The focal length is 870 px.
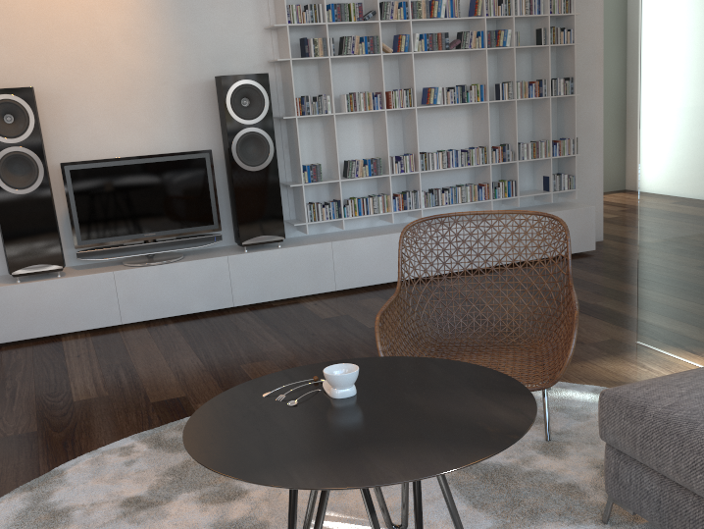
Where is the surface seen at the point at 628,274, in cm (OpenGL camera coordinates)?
(172, -6, -531)

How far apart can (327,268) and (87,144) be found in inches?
60.6

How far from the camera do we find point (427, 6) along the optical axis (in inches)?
215

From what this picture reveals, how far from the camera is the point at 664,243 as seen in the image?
3.69 m

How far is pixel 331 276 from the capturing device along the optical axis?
5.37m

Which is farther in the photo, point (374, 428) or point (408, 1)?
point (408, 1)

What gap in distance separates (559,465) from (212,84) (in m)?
3.44

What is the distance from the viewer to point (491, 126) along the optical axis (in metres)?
5.98

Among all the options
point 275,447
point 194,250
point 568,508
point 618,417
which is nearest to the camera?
point 275,447

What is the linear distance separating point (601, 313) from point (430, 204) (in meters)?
1.57

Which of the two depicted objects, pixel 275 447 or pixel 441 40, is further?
pixel 441 40

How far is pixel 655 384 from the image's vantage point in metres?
2.23

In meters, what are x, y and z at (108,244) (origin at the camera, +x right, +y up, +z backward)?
(-1.38, 0.10, -5.06)

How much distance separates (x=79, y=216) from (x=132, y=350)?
3.06 ft

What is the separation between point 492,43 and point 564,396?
304 centimetres

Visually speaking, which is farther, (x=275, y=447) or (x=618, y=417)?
(x=618, y=417)

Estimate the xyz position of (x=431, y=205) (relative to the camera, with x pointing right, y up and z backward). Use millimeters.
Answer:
(522, 380, -5678)

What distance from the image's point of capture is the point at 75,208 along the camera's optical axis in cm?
497

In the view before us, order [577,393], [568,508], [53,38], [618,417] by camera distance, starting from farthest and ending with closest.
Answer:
[53,38] → [577,393] → [568,508] → [618,417]

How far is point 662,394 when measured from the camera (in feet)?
7.05

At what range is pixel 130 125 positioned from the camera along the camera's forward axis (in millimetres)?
5190

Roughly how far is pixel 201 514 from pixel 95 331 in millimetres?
2589

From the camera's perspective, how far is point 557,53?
6.05 m
